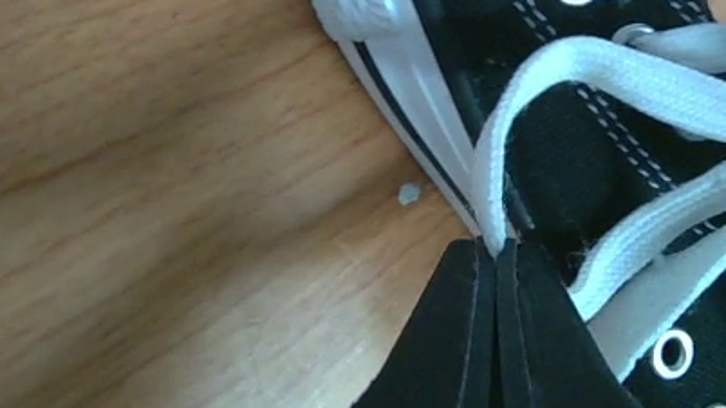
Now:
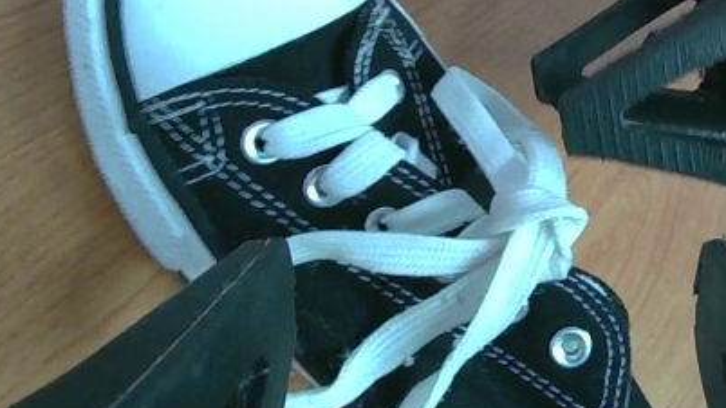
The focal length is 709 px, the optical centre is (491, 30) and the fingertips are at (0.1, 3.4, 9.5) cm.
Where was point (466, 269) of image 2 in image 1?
out of view
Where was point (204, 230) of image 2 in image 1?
out of view
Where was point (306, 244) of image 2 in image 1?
[577, 51]
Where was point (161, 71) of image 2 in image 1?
out of view
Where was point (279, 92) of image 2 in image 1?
out of view
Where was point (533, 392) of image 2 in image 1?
out of view
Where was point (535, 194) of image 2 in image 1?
out of view
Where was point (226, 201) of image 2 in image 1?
out of view
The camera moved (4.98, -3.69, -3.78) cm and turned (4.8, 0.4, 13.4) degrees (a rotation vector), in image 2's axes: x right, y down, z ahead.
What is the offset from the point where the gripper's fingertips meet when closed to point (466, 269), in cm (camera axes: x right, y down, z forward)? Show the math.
Same point in image 1: out of view, so can't triangulate
Depth ≈ 14.9 cm
Right of the camera = (x - centre x) * depth / focal length = (466 - 491) * 14.9 / 709 = -0.5 cm
Down from the camera = (y - centre y) * depth / focal length = (269 - 30) * 14.9 / 709 = 5.0 cm
From the fingertips = (right, down, depth) - fingertips = (-0.5, 5.0, 14.9) - (0.1, 3.4, 9.5) = (-0.6, 1.6, 5.4) cm
Is that point where the fingertips would close? no
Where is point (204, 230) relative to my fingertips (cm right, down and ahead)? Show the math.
Same point in image 1: out of view, so can't triangulate
Depth ≈ 15.1 cm
Right of the camera = (x - centre x) * depth / focal length = (204 - 491) * 15.1 / 709 = -6.1 cm
Down from the camera = (y - centre y) * depth / focal length = (230 - 30) * 15.1 / 709 = 4.3 cm
From the fingertips = (right, down, depth) - fingertips = (-6.1, 4.3, 15.1) - (0.1, 3.4, 9.5) = (-6.2, 0.9, 5.6) cm
Is that point where the fingertips would close? no
